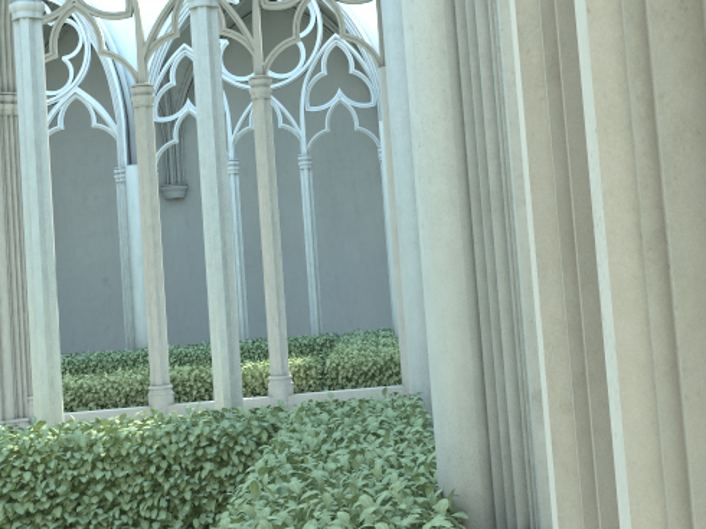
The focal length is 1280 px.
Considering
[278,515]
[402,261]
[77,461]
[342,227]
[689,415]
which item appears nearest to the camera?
[689,415]

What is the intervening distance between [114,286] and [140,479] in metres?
18.8

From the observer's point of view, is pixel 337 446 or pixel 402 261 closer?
pixel 337 446

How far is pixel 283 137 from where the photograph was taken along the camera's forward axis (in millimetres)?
26689

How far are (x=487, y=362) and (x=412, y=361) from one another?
4.71 metres

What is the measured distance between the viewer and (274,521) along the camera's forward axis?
4776 millimetres

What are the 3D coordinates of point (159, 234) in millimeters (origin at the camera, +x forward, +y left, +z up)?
(14037, 2088, 336)

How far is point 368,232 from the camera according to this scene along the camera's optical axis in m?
26.6

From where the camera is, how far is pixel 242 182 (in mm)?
26693

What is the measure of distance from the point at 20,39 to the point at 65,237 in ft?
58.2

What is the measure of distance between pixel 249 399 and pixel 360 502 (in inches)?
373

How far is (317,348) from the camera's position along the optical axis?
21.3m

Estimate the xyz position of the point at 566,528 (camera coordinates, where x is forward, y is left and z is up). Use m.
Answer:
(1.31, -0.22, -0.27)

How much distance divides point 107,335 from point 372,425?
2045cm

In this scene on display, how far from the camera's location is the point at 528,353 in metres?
4.42

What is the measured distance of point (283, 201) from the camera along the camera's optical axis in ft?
87.5

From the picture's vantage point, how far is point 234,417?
9329 millimetres

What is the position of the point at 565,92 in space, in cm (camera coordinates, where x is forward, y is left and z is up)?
(128, -22, 17)

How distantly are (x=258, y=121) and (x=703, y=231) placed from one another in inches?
522

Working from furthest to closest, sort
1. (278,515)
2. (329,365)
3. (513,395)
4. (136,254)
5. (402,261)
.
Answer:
(136,254) > (329,365) > (402,261) > (278,515) > (513,395)

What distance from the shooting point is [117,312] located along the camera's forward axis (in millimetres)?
26712

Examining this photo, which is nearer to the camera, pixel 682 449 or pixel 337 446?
pixel 682 449

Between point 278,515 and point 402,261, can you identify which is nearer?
point 278,515
